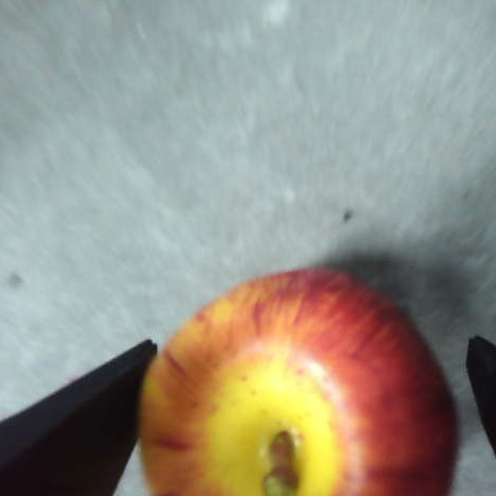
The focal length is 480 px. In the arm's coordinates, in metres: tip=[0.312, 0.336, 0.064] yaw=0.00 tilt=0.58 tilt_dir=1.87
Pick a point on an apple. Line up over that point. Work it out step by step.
Apple: at (299, 388)
Going straight down, the gripper lands at: (317, 354)
Error right in the picture ≈ 0.002 m
Error up in the picture ≈ -0.005 m
Picture right, in the arm's axes = (cos(yaw), sin(yaw)) = (cos(0.00), sin(0.00)) = (1.000, 0.000)
Picture up, in the arm's axes = (-sin(yaw), cos(yaw)) = (0.000, 1.000)
Move = error right × picture right + error up × picture up = 0.002 × (1.000, 0.000) + (-0.005) × (0.000, 1.000) = (0.002, -0.005) m
Goal = tip + move = (0.312, 0.336) + (0.002, -0.005) = (0.314, 0.331) m
Distance to move = √(0.002² + (-0.005)²) = 0.005 m
Lined up before moving (within 0.02 m)? 0.005 < 0.02, so yes
